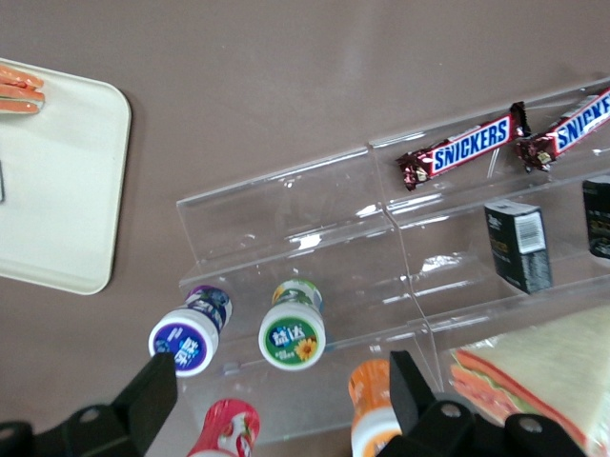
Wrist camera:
Would shifting the purple-lidded bottle located at 189,334 to the right, in the camera's view, reduce its clearance from the green gum?
(a) yes
(b) no
(a)
If you rotated the image a full 360 degrees, which side of the orange-lidded bottle located at 374,404 would the purple-lidded bottle located at 189,334 be on, right or left?
(a) left
(b) right
(a)
If the picture loses rows of pixels from its top, does the orange-lidded bottle located at 374,404 outlast the green gum?
(a) yes
(b) no
(a)
